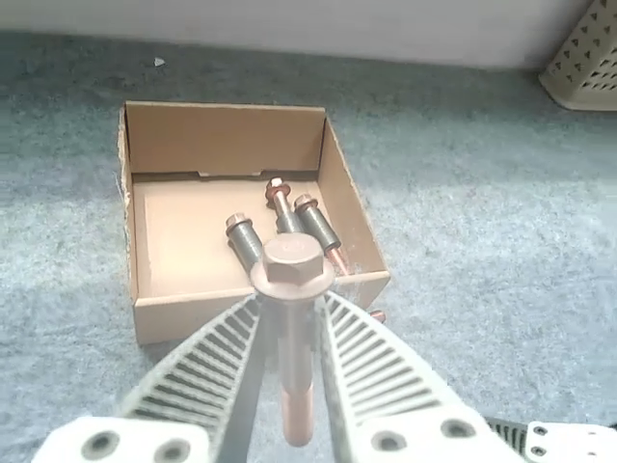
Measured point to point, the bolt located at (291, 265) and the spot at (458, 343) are 24.4 cm apart.
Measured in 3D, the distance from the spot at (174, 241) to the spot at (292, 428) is 18.5 cm.
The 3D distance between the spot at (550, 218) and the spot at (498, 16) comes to 25.5 cm.
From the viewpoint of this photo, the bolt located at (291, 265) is 11.4 cm away.
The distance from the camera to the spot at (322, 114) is 34.5 cm.
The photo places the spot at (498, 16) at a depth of 51.5 cm.
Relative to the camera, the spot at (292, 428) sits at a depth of 15.4 cm.
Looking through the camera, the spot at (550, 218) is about 43.0 cm away.
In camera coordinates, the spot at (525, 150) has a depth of 48.7 cm.
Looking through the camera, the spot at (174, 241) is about 30.5 cm away.
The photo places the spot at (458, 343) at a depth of 31.7 cm.
